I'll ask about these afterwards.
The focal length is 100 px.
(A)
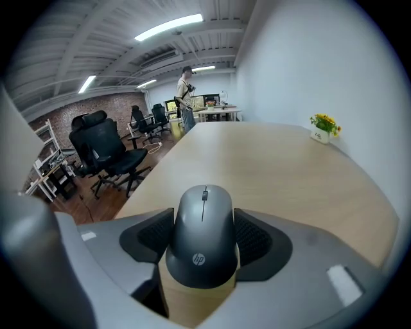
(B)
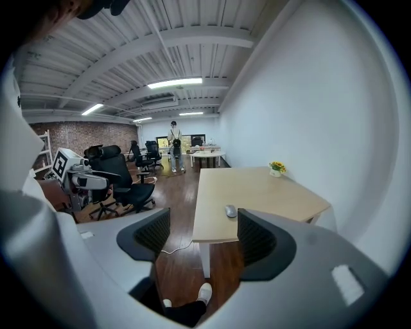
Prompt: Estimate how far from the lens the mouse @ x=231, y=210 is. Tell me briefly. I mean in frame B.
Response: Roughly 20.6 in.

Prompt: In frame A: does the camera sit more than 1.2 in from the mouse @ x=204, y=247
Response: Yes.

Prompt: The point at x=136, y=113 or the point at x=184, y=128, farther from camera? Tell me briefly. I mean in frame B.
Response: My answer is the point at x=184, y=128.

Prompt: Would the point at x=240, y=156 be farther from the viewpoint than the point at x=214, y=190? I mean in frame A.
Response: Yes.

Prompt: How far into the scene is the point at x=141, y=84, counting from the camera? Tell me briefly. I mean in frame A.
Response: Roughly 160.0 in.

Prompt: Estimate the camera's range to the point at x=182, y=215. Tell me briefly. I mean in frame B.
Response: Around 57.4 in.

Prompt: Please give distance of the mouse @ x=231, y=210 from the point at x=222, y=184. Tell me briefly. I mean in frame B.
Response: Looks like 14.2 in.

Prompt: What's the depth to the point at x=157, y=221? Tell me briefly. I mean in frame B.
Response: The point at x=157, y=221 sits about 2.6 in away.

